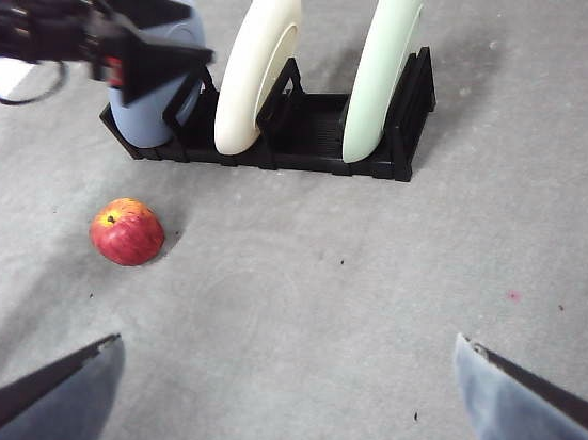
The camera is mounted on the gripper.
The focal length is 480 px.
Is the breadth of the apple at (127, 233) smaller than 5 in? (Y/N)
Y
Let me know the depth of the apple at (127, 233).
approx. 0.520 m
